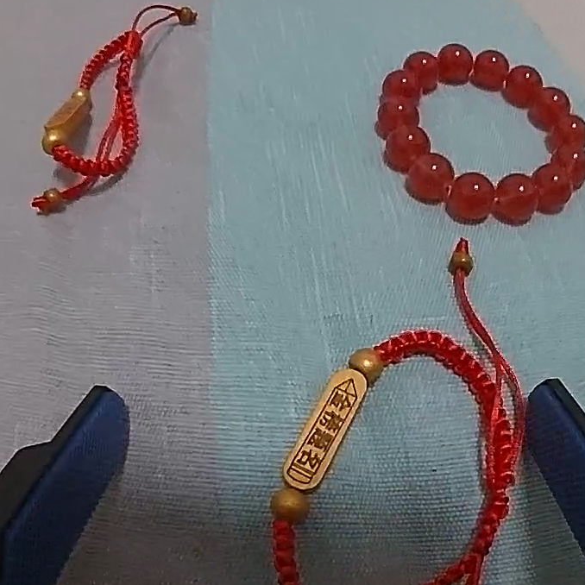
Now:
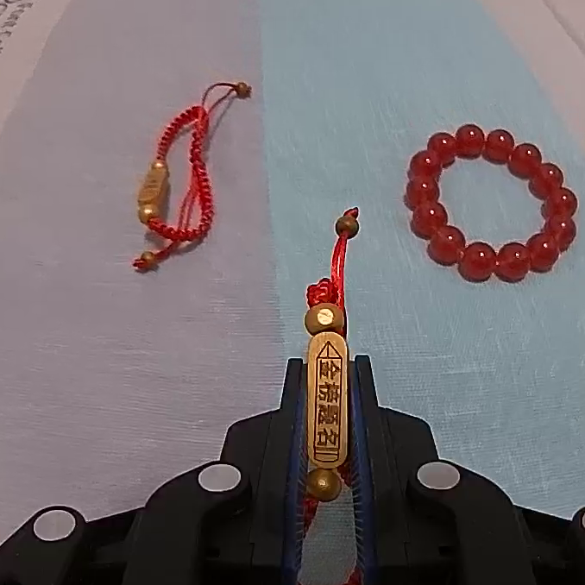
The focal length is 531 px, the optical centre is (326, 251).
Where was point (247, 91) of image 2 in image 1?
[191, 18]
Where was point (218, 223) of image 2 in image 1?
[143, 154]
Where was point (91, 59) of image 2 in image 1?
[30, 0]
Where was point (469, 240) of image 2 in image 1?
[459, 170]
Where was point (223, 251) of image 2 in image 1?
[147, 188]
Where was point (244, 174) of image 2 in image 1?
[181, 103]
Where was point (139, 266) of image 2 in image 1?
[40, 206]
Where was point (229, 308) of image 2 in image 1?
[147, 257]
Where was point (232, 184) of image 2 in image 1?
[165, 114]
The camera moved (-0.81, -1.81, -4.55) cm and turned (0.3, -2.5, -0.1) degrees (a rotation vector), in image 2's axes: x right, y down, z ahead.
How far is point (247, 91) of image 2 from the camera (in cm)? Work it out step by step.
Same point in image 1: (191, 18)
Lens distortion: too large to triangulate
Estimated depth ≈ 25.5 cm
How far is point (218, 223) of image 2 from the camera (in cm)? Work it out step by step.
Same point in image 1: (143, 154)
Lens distortion: too large to triangulate
Estimated depth ≈ 20.8 cm
